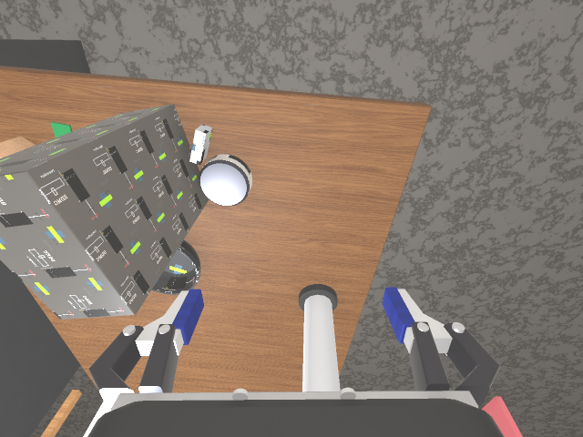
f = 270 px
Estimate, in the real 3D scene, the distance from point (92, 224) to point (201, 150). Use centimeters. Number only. 20.4
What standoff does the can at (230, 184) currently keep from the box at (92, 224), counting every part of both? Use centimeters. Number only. 0.5
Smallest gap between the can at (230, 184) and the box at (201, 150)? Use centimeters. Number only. 0.6
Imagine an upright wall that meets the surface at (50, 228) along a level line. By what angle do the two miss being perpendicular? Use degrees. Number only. 0
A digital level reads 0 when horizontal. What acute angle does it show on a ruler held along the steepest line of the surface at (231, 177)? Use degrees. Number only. 0
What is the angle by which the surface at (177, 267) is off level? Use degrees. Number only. 0
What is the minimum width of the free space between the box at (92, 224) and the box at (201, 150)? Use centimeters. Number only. 0.6
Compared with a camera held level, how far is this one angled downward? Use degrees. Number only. 56
